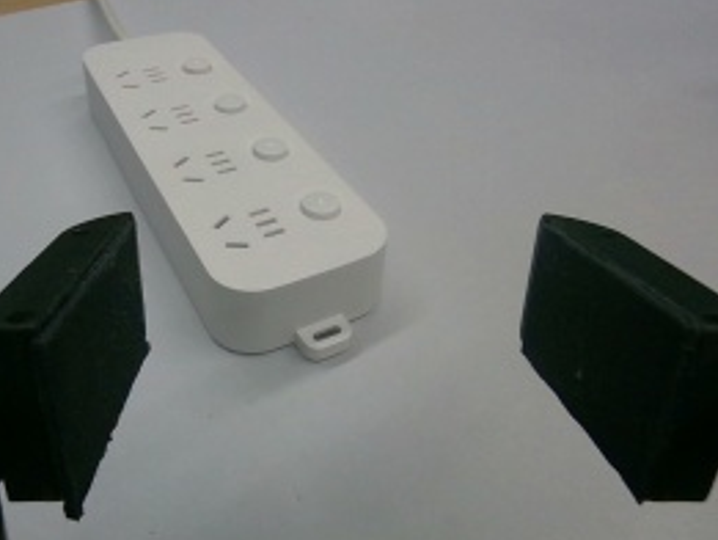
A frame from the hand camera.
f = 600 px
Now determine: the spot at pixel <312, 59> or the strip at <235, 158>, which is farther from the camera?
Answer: It would be the spot at pixel <312, 59>.
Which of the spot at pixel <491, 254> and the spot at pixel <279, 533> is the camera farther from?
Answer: Farther: the spot at pixel <491, 254>
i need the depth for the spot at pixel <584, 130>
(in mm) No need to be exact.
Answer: That's 350 mm.
